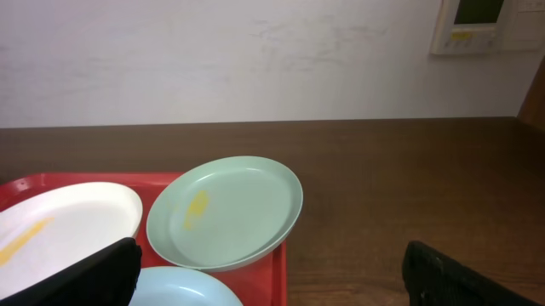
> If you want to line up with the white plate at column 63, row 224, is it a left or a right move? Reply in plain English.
For alignment with the white plate at column 63, row 224, the direction of travel is left.
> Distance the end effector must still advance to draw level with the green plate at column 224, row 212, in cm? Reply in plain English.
The axial distance from the jaws to the green plate at column 224, row 212 is 21.3 centimeters.
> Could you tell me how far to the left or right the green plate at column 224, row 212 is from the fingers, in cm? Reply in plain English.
To be in line with the green plate at column 224, row 212, the fingertips should slide 5.9 centimeters left.
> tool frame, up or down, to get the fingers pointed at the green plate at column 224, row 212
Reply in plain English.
In the end effector's frame, pointing straight at the green plate at column 224, row 212 requires the gripper to move down.
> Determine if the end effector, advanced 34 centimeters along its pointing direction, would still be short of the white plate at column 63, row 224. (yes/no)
No
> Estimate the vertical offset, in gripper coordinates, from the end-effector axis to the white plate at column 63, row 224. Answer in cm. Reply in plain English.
The gripper's vertical error to the white plate at column 63, row 224, expressed in its own frame, is 15.5 centimeters down.
